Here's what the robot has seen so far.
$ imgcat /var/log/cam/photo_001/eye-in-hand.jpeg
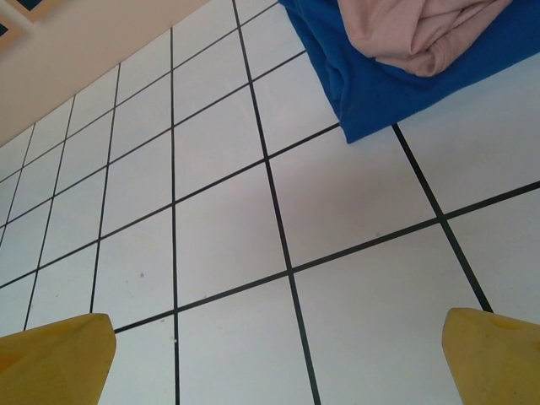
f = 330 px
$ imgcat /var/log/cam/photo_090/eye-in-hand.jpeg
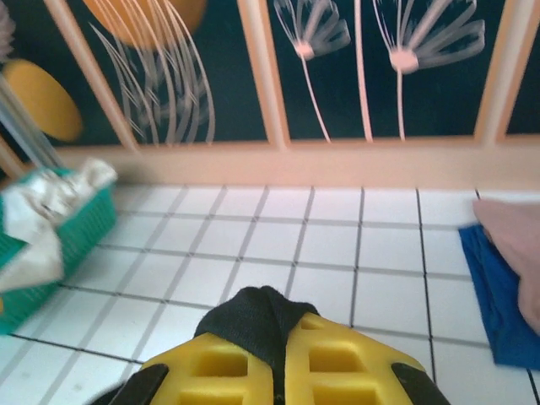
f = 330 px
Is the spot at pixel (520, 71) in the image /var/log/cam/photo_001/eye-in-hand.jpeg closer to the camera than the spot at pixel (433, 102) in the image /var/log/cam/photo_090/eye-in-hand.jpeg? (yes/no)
yes

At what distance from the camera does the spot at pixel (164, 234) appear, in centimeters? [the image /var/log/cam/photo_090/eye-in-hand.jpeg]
67.1

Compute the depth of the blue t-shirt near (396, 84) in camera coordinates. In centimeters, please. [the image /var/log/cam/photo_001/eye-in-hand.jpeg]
22.2

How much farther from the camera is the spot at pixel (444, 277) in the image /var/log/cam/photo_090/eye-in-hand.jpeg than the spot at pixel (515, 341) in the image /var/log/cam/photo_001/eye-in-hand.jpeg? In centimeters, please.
41.4

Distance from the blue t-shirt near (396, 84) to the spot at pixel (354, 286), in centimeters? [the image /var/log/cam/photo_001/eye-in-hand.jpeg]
13.6

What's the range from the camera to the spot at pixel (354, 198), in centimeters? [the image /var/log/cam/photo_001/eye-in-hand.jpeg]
22.6

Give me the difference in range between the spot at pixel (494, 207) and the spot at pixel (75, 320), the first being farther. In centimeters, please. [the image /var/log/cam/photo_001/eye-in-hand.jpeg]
10.0

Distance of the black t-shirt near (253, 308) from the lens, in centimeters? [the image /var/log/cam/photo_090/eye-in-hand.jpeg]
8.1

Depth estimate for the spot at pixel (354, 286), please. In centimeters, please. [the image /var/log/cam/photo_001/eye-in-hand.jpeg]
20.2

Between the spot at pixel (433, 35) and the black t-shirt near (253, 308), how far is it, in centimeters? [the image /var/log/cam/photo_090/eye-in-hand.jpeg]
51.2

